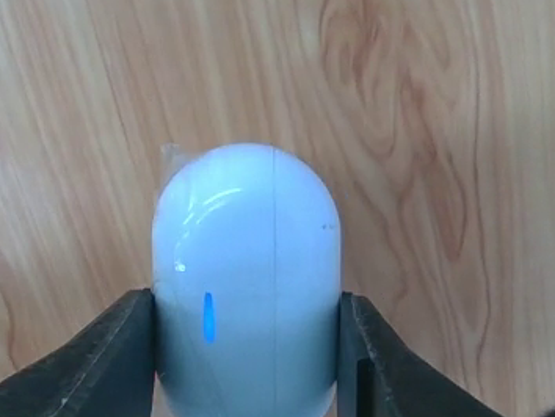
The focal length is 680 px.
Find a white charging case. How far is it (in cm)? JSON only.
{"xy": [248, 267], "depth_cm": 13.2}
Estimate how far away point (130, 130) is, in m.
0.175
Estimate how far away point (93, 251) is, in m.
0.183
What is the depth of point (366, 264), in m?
0.194
